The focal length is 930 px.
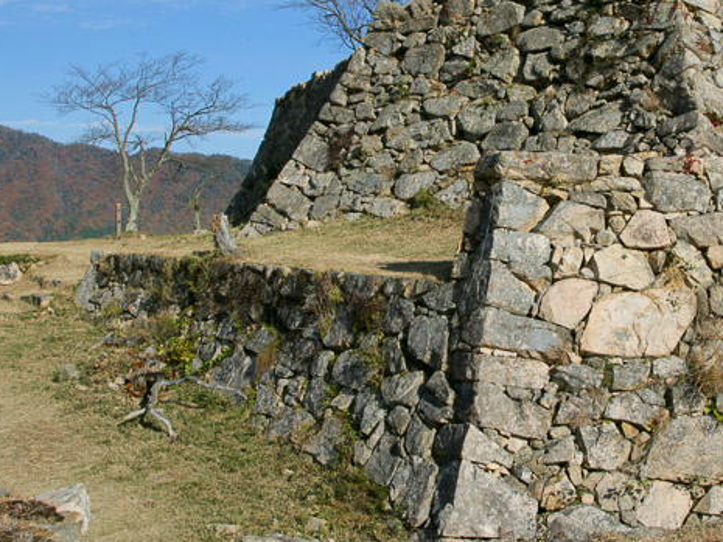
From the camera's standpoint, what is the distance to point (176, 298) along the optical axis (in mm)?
12624

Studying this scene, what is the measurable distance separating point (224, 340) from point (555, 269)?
5056mm

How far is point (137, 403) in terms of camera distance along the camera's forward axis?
1082 centimetres

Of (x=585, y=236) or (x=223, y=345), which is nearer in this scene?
(x=585, y=236)

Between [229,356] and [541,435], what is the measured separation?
4.87m

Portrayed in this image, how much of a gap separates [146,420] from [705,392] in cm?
596

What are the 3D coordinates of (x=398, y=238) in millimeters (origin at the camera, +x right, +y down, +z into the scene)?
(551, -468, 13167)

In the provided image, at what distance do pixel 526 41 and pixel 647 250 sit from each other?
753 cm

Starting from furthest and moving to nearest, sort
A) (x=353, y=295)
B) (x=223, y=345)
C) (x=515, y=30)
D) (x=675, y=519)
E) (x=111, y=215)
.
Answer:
1. (x=111, y=215)
2. (x=515, y=30)
3. (x=223, y=345)
4. (x=353, y=295)
5. (x=675, y=519)

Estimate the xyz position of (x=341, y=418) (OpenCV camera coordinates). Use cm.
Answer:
(-15, 131, 851)

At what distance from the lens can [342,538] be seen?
7219 millimetres

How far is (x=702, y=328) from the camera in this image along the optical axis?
22.7 ft

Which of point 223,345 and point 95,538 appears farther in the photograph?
point 223,345

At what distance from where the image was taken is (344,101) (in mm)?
16223

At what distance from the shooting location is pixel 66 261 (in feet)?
55.1

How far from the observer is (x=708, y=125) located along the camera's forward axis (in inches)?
420

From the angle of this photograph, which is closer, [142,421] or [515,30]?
[142,421]

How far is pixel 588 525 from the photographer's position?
643 cm

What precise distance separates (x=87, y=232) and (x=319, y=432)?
4116 cm

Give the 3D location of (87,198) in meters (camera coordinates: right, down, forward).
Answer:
(-14.53, -4.09, 53.67)

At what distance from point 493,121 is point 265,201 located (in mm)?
4411

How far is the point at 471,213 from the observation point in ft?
25.5

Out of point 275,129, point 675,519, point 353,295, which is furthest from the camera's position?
point 275,129
